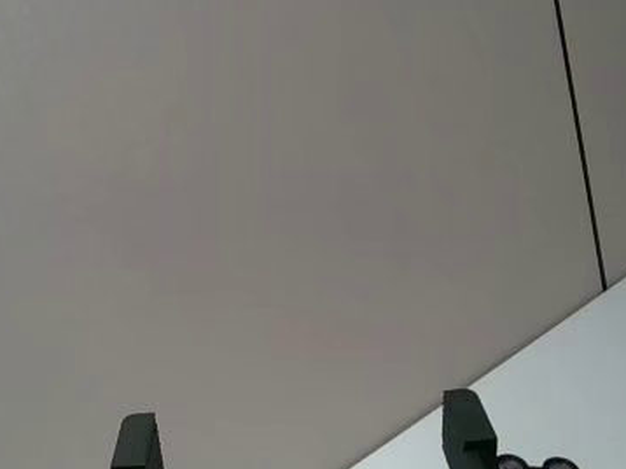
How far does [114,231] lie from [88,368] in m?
0.07

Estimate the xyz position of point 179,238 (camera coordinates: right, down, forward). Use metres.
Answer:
(-0.066, 0.002, 0.335)

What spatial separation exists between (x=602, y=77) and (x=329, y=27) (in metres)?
0.23

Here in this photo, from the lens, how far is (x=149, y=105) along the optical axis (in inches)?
12.44

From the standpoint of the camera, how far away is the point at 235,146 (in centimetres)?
34.3

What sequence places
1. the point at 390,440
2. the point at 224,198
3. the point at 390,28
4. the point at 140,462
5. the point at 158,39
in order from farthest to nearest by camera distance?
the point at 390,440 → the point at 390,28 → the point at 224,198 → the point at 158,39 → the point at 140,462

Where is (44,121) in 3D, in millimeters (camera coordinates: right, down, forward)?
(-117, -49, 292)

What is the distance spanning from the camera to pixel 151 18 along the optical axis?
0.31 meters

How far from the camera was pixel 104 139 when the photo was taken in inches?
12.11

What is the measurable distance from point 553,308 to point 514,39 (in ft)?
0.62

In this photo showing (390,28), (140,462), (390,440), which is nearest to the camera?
(140,462)

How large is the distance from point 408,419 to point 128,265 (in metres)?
0.21

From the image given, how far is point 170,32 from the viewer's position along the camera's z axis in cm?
31.5

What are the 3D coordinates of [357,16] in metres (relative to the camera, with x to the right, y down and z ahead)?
(0.024, -0.118, 0.368)

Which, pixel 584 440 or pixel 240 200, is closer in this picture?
pixel 240 200

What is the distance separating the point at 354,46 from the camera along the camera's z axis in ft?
1.21

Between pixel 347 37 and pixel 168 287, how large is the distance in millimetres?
162

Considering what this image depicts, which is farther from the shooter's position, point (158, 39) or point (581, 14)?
point (581, 14)

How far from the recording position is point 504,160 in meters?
0.44

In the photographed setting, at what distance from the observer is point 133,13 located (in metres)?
0.30

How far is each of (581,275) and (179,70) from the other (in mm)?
330

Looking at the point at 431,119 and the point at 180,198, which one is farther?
the point at 431,119

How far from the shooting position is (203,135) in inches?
13.11
